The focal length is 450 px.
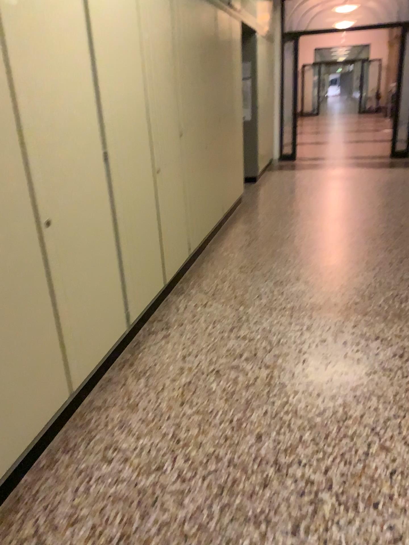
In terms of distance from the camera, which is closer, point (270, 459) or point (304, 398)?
point (270, 459)

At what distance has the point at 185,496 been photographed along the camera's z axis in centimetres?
172

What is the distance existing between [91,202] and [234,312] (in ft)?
4.42

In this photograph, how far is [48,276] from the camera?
1.89 m

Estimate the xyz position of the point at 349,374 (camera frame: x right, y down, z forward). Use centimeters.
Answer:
(77, 57, 239)

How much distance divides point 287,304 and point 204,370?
3.29 feet

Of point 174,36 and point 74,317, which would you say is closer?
point 74,317

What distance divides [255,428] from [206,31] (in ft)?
11.0

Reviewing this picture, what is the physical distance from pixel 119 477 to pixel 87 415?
1.46 ft

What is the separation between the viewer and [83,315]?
218 cm

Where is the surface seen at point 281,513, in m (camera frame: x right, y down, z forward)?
(0.28, 0.89, 1.63)

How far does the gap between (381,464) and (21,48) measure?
2105 millimetres

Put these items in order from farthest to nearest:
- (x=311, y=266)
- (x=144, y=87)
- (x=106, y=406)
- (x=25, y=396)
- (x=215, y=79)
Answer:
(x=215, y=79)
(x=311, y=266)
(x=144, y=87)
(x=106, y=406)
(x=25, y=396)

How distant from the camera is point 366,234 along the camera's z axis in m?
4.57

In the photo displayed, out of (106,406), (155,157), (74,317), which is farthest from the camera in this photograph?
(155,157)

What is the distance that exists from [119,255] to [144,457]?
3.59 feet

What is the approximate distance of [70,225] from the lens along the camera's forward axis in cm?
205

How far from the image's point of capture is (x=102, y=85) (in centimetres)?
223

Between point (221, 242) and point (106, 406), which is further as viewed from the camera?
point (221, 242)

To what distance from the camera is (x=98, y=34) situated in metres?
2.13

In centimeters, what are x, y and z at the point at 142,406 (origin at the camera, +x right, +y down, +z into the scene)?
(-30, 69, 223)

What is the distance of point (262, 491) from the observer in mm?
1721

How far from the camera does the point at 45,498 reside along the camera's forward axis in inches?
68.7
